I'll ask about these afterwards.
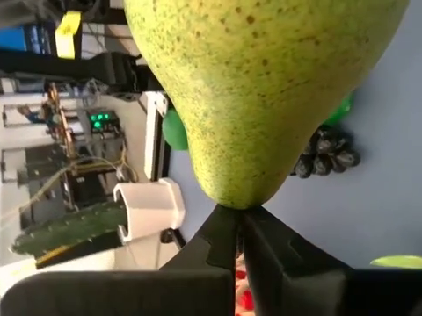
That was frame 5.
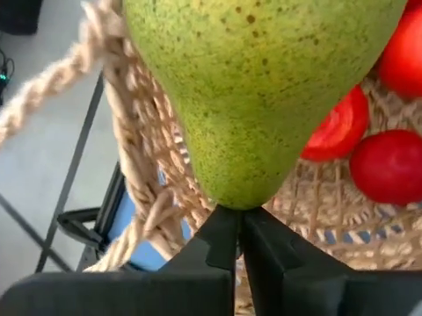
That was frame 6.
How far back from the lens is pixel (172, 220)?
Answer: Roughly 175 millimetres
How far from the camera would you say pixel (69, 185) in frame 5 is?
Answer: Roughly 4380 millimetres
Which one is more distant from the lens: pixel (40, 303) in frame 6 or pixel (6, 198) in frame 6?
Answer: Pixel (6, 198) in frame 6
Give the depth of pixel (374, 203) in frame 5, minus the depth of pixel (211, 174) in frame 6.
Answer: 180 millimetres
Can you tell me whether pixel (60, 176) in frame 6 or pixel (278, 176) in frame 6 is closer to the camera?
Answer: Pixel (278, 176) in frame 6
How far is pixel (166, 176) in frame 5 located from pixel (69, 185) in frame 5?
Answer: Roughly 4182 millimetres
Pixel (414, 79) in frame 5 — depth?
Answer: Roughly 222 millimetres
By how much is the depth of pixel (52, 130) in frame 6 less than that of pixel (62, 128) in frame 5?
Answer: 2731 millimetres
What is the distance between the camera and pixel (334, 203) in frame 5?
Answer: Roughly 308 millimetres
